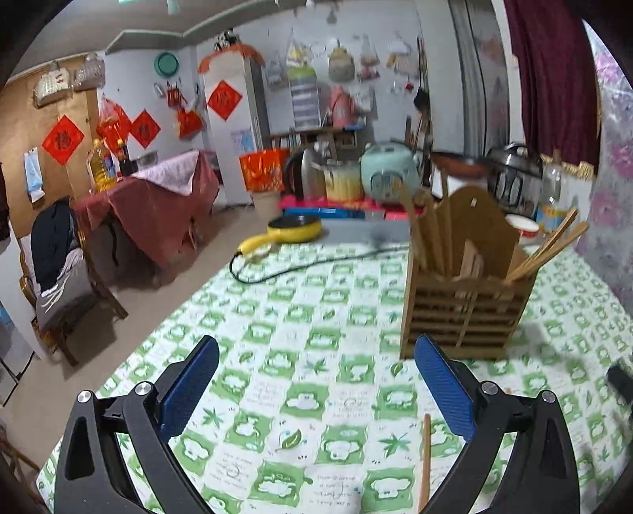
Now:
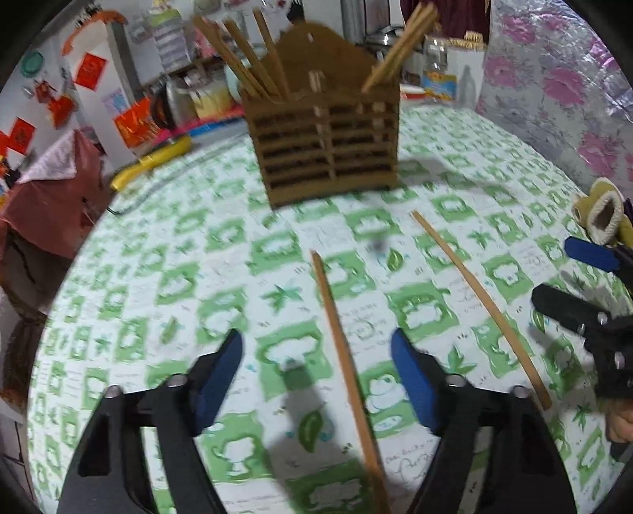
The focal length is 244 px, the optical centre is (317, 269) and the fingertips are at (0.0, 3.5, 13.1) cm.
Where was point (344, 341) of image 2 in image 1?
[428, 487]
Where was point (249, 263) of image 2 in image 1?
[374, 406]
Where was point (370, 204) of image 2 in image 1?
[477, 374]
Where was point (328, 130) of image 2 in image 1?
[470, 312]
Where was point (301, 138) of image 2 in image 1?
[446, 313]
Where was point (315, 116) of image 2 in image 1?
[464, 298]
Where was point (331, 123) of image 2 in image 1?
[474, 307]
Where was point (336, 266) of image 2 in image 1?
[440, 429]
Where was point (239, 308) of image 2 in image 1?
[359, 443]
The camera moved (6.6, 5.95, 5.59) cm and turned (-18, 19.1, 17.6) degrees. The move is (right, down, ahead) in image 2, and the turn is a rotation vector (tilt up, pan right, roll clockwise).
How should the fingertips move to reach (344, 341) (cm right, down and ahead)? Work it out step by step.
In image 1: (428, 487)
Lens distortion: too large to triangulate
Estimated depth ≈ 15.0 cm
Right of the camera ≈ 1.7 cm
Down from the camera ≈ 4.6 cm
From the fingertips = (right, down, depth) - fingertips = (1.7, 4.6, 15.0) - (0.0, 3.5, 13.1) = (1.7, 1.1, 1.9) cm
Between the fingers? no
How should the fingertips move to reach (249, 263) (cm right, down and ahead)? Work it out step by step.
In image 1: (374, 406)
Lens distortion: too large to triangulate
Estimated depth ≈ 20.3 cm
Right of the camera ≈ -5.9 cm
Down from the camera ≈ -0.6 cm
From the fingertips = (right, down, depth) - fingertips = (-5.9, -0.6, 20.3) - (0.0, 3.5, 13.1) = (-5.9, -4.1, 7.2) cm
Between the fingers? no
